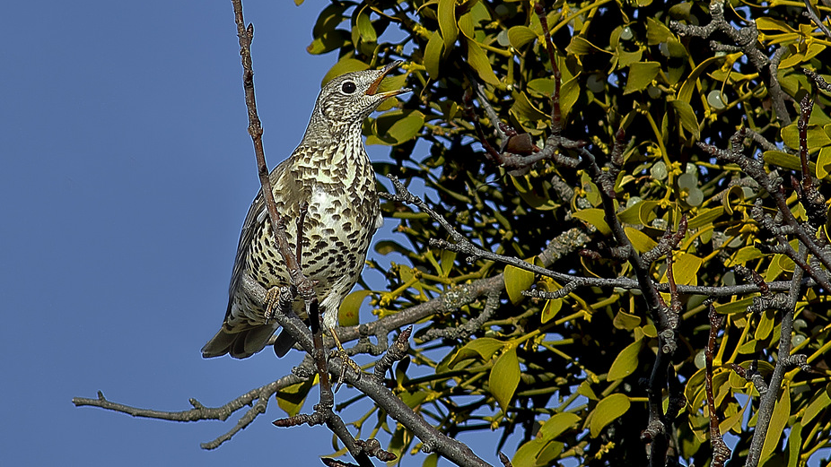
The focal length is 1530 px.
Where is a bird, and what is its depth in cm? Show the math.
Location: (324, 220)
Opposite edges: (242, 358), (387, 64)
Span in the image = √((387 - 242)² + (358 - 64)²) = 328 px
Physical span ≈ 24.0 cm
Distance from the camera = focal length · physical span / span in the image = 1530 · 24.0 / 328 = 112.0 cm
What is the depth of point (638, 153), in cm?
104.6
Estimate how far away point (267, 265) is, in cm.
112.6
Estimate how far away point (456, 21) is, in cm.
97.0
